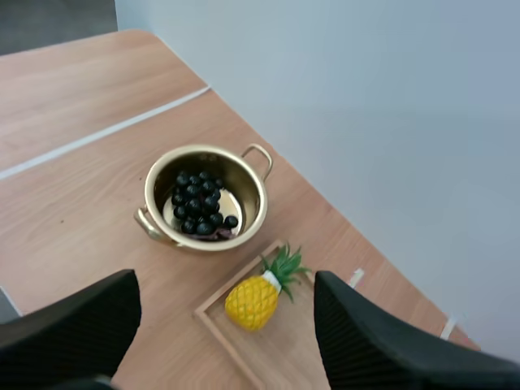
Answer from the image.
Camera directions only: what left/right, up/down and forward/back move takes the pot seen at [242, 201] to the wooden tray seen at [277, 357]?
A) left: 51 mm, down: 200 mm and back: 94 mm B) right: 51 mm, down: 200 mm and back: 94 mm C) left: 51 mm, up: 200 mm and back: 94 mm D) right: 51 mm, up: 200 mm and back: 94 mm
B)
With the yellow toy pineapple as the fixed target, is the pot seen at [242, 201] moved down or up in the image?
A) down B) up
A)
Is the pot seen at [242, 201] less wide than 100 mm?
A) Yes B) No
B)
